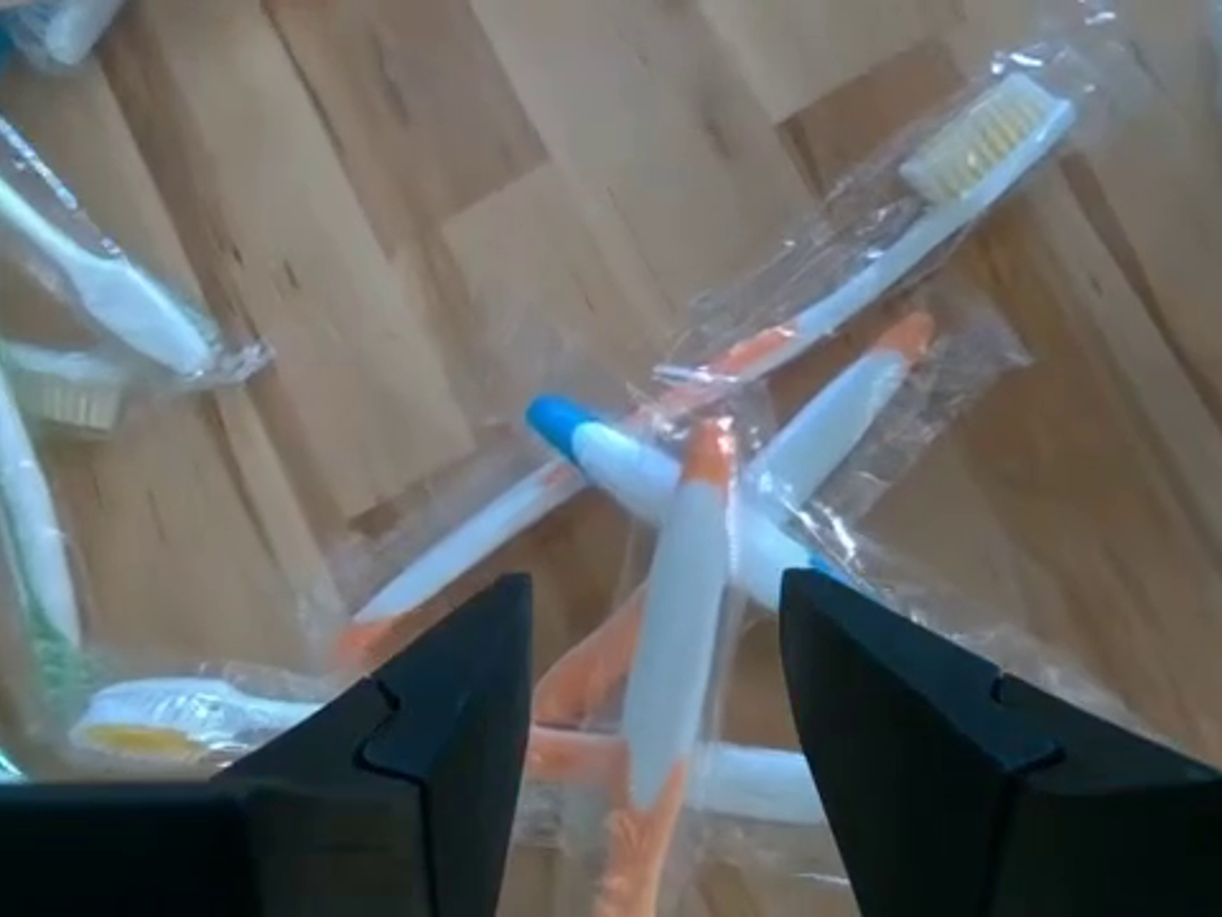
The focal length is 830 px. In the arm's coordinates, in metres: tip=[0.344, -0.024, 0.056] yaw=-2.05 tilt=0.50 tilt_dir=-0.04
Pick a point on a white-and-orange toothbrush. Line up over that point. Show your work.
White-and-orange toothbrush: pixel (683, 574)
Spot straight below the gripper: (704, 582)
Error right in the picture ≈ -0.004 m
Error up in the picture ≈ 0.001 m
Picture right, in the arm's axes = (cos(yaw), sin(yaw)) = (cos(-2.05), sin(-2.05)) = (-0.461, -0.887)
Picture up, in the arm's axes = (-sin(yaw), cos(yaw)) = (0.887, -0.461)
Move = error right × picture right + error up × picture up = -0.004 × (-0.461, -0.887) + 0.001 × (0.887, -0.461) = (0.003, 0.003) m
New position = tip + move = (0.344, -0.024) + (0.003, 0.003) = (0.347, -0.021) m
Distance to move = √(0.003² + 0.003²) = 0.004 m
Lined up before moving (within 0.02 m)? 0.004 < 0.02, so yes
